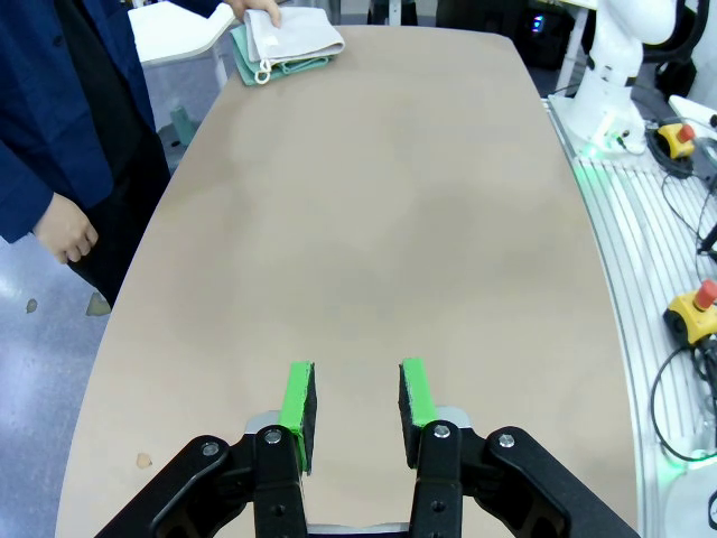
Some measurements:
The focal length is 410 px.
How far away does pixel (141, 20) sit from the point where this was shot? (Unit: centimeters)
107.0 cm

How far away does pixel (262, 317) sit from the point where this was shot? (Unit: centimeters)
42.5 cm

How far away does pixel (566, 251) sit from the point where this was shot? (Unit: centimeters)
45.9 cm

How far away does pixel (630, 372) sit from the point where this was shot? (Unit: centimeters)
50.5 cm

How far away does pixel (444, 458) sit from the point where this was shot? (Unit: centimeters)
9.2 cm

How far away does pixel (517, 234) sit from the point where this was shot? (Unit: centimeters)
47.4 cm

